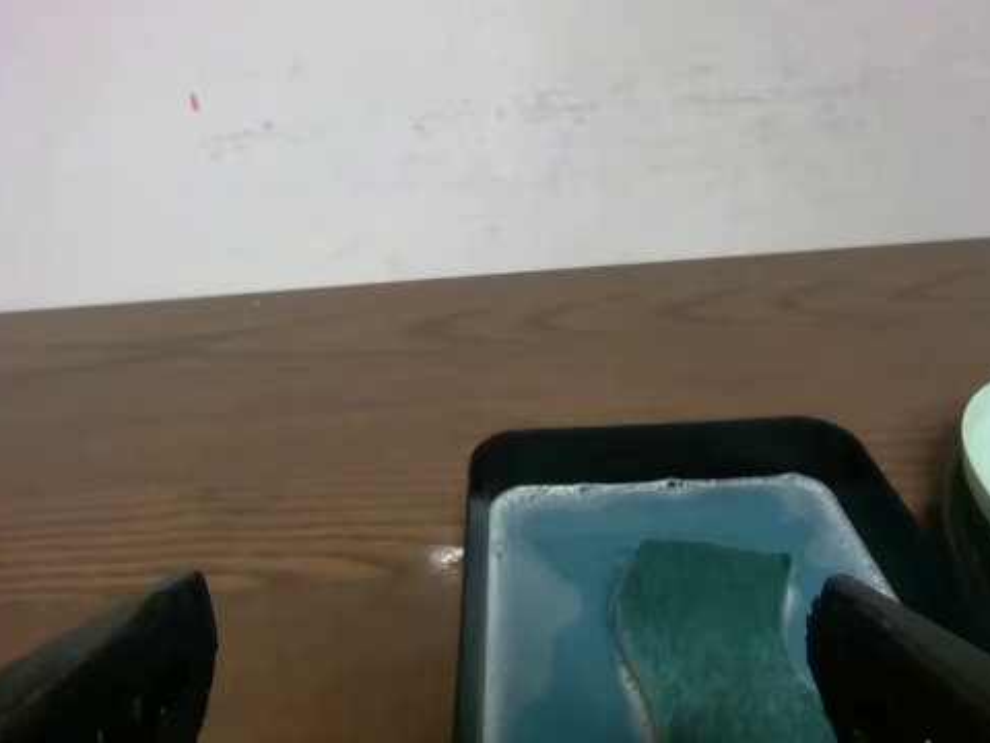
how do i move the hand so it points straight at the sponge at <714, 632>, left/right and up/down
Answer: right by 7.8 centimetres, down by 12.9 centimetres
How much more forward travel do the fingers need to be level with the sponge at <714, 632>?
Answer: 11.5 centimetres
